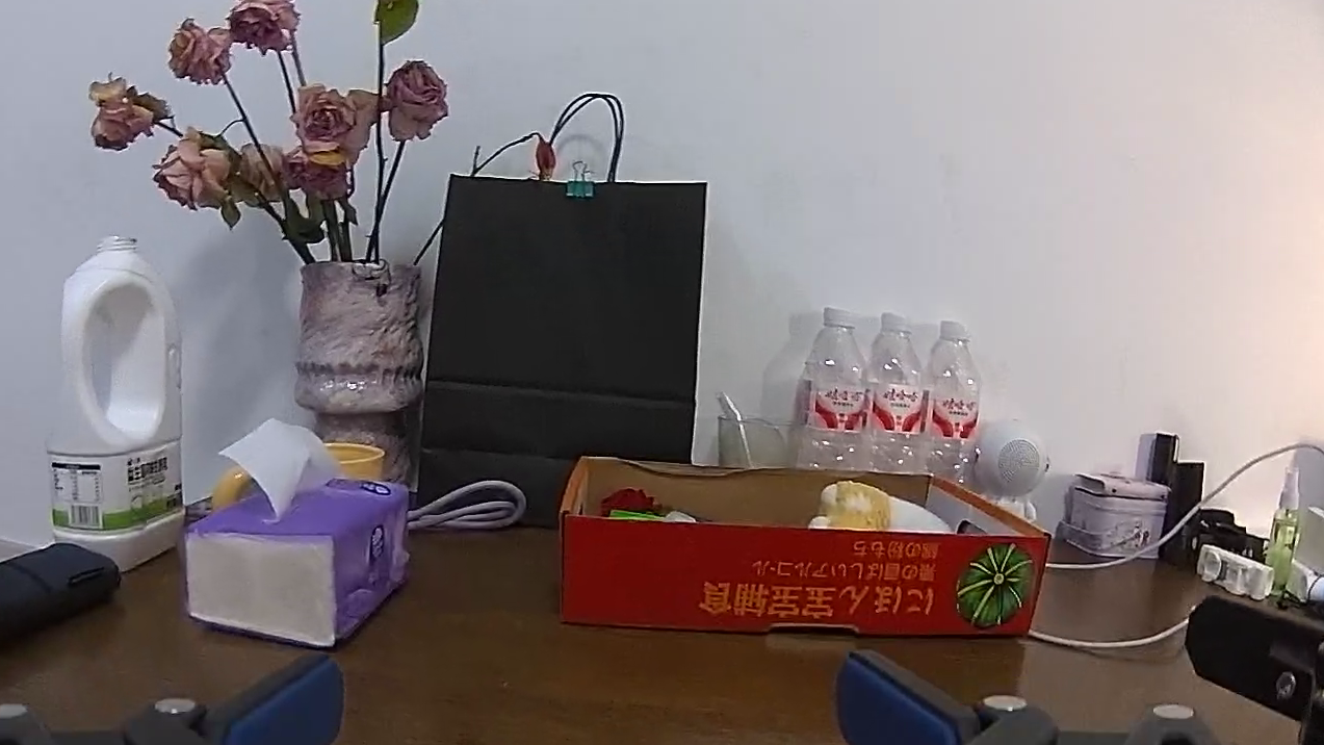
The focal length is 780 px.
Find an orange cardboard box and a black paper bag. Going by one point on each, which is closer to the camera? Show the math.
Orange cardboard box: pixel (749, 567), depth ≈ 47.2 cm
Black paper bag: pixel (564, 341), depth ≈ 71.6 cm
Comparison: 47.2 < 71.6
Closer to the camera: orange cardboard box
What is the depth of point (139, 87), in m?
0.829
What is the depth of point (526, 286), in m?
0.715
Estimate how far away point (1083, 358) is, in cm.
76.2
